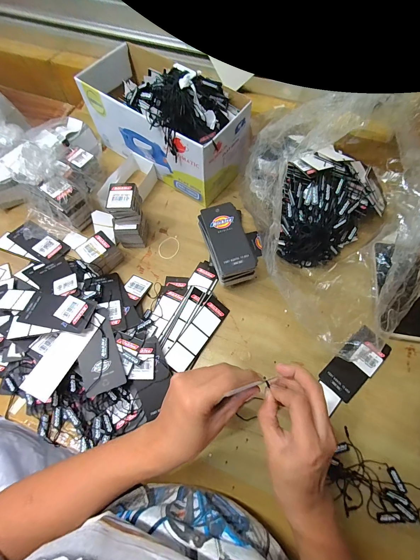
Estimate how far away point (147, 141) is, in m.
0.414
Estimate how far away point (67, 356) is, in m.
0.357
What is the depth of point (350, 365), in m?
0.390
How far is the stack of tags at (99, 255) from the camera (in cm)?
44.1
